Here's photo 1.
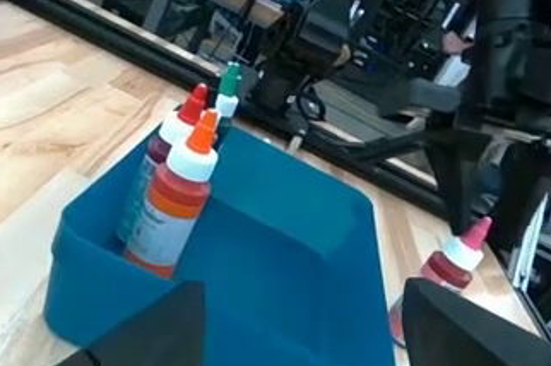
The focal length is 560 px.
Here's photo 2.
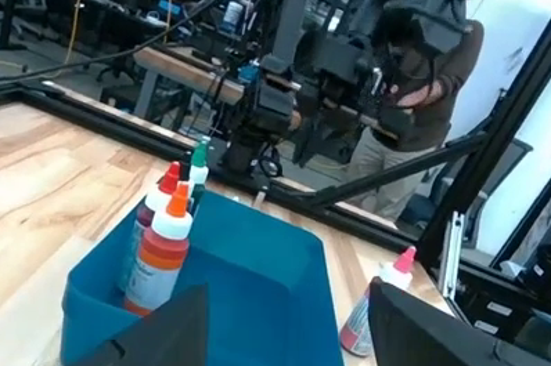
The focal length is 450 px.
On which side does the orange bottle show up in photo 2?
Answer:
left
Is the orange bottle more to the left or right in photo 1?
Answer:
left
